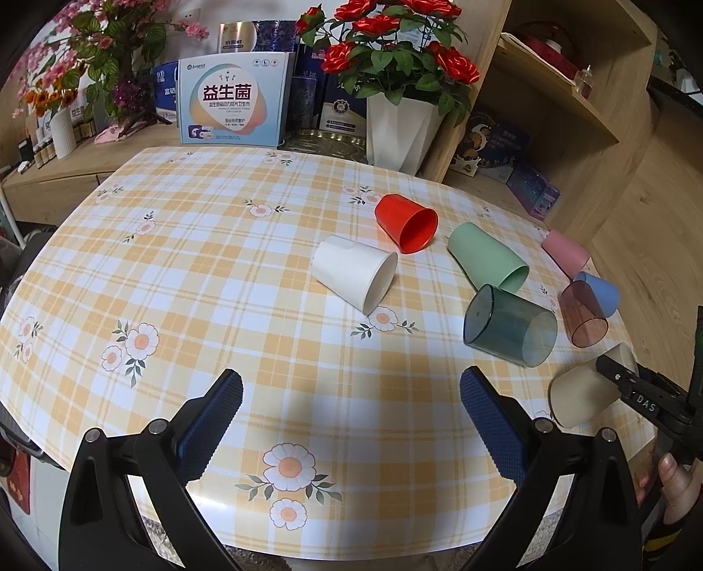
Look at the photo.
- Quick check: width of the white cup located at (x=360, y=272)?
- about 53 millimetres
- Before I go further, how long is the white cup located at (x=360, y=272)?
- about 83 millimetres
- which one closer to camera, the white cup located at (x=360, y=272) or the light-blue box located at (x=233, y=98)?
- the white cup
